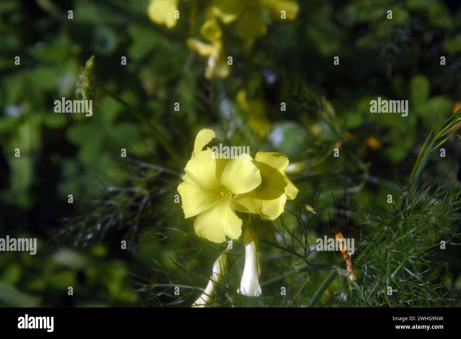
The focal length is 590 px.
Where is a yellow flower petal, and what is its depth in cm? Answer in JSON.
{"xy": [219, 222], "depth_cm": 20.7}
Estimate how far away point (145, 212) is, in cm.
28.6
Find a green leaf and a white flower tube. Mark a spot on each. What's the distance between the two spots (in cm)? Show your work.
Green leaf: at (419, 90), depth: about 31.9 cm
White flower tube: at (250, 267), depth: about 21.1 cm
Difference across the image: about 12.3 cm
Depth difference = 31.9 - 21.1 = 10.8 cm
Straight-line distance = sqrt(difference across the image^2 + depth difference^2) = sqrt(12.3^2 + 10.8^2) = 16.4 cm
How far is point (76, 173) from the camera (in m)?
0.379
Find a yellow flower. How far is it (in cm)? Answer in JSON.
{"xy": [216, 193], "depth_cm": 21.6}
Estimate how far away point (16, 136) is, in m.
0.370
